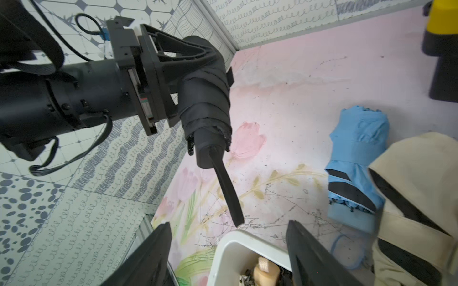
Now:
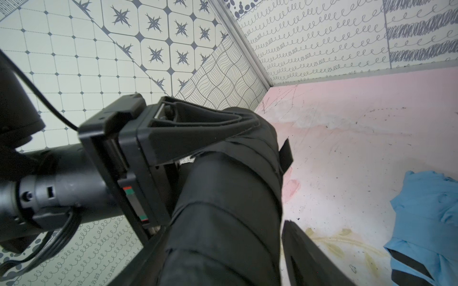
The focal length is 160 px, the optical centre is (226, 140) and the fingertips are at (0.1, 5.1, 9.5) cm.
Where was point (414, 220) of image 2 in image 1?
[343, 144]
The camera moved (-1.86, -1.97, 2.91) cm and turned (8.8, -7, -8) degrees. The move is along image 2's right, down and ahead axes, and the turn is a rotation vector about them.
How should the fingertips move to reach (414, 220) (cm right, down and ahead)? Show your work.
Match in image 1: (343, 144)
Lens distortion: small
Corrected for the turn = (343, 144) rotated by (-8.8, 7, 8) degrees = (376, 191)
Parallax in x = 376 - 414 = -38 px
Pixels from centre = 376 - 226 = 150 px
Depth = (focal length · move right - pixels from centre · move ahead) / parallax = (160 · (-1.86) - 150 · 2.91) / (-38) = (-297.6 - 436.5) / (-38) = -734.1 / (-38) = 19.3 cm
Right of the camera ≈ 22.7 cm
Down from the camera ≈ 9.1 cm
From the fingertips = (right, down, depth) - fingertips = (22.7, 9.1, 19.3) - (0.1, 5.1, 9.5) = (22.6, 4.0, 9.8) cm
Between the fingers? no
